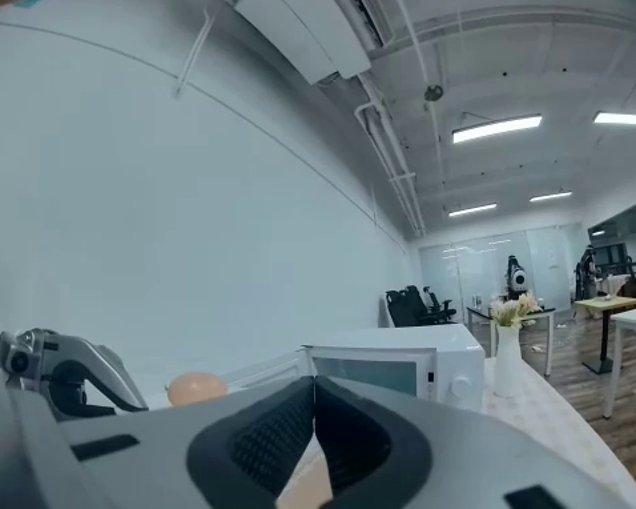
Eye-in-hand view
- Give the range difference of the microwave at (399, 361) relative to the food at (194, 388). Answer in feet.
- 0.9 feet.
- What's the depth of the spot at pixel (358, 235) in this frame (feet)?
- 7.0 feet.
- Where along the depth axis is the spot at pixel (500, 333), counting from the camera (feet)?
- 1.5 feet.
- Let me know the depth of the spot at pixel (341, 176). Answer in feet.
- 6.6 feet.
